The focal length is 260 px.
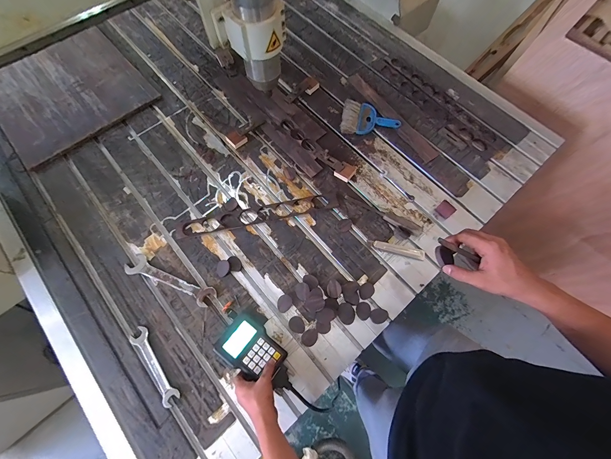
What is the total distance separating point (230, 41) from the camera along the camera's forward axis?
65.7cm

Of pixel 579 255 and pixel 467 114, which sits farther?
pixel 579 255

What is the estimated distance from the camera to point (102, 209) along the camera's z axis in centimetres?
74.6

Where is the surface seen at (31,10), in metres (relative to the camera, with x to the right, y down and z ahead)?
(-0.542, -0.433, 0.516)

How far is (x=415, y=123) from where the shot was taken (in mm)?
862

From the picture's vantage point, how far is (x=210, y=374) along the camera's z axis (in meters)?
0.61

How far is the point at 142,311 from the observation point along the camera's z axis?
2.135ft

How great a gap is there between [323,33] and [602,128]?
108.3cm

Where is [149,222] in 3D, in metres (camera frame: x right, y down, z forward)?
(-0.441, -0.020, 0.736)

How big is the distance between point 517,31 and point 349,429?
80.06 inches

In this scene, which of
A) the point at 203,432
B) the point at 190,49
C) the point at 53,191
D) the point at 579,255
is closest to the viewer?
the point at 203,432

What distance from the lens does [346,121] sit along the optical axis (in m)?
0.84

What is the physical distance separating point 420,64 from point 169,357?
122.4 cm

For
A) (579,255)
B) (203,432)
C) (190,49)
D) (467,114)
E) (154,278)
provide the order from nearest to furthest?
1. (203,432)
2. (154,278)
3. (467,114)
4. (190,49)
5. (579,255)

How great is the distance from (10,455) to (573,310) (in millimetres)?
2065

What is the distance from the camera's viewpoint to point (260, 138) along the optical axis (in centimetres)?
84.2

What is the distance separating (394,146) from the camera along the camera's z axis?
32.71 inches

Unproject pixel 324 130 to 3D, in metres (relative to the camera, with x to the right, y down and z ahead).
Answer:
(0.061, -0.319, 0.843)

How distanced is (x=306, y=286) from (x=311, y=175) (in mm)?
332

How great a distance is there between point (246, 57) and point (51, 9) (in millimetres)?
390

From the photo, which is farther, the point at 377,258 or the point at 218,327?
the point at 377,258

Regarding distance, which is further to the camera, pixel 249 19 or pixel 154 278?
pixel 154 278

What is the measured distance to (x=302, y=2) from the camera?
1085 mm
